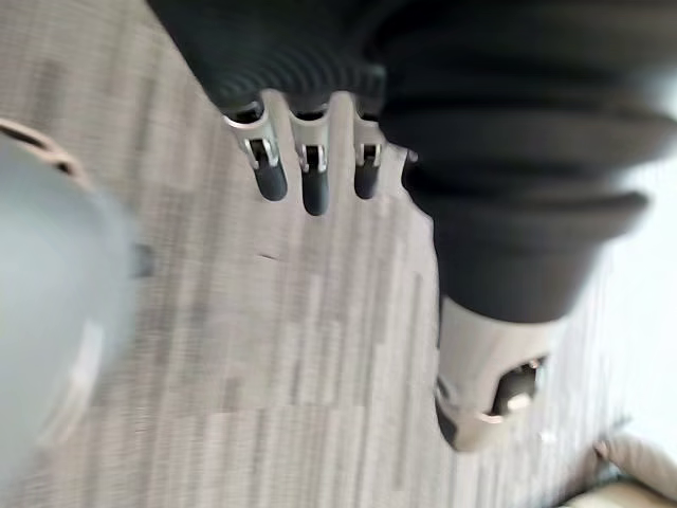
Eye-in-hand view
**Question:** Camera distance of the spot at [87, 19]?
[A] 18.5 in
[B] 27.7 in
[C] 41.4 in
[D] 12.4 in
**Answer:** A

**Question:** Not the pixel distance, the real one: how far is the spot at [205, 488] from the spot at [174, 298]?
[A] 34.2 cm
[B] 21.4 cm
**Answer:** A

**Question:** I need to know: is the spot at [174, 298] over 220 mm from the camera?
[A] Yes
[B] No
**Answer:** A

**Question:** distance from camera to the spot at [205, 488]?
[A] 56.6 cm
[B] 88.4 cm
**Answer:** A

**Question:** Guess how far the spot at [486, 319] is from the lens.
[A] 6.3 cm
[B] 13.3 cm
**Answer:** A

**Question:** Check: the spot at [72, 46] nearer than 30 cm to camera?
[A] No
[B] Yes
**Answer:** A

